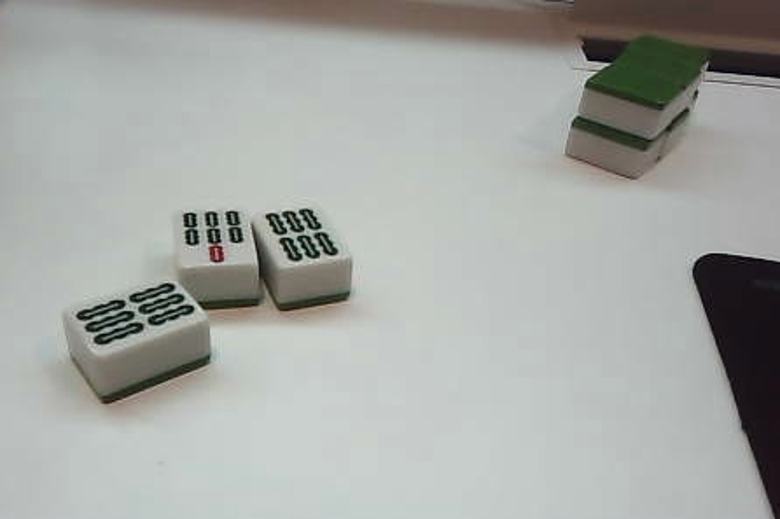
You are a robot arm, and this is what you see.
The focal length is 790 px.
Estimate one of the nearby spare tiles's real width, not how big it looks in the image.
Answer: 33 mm
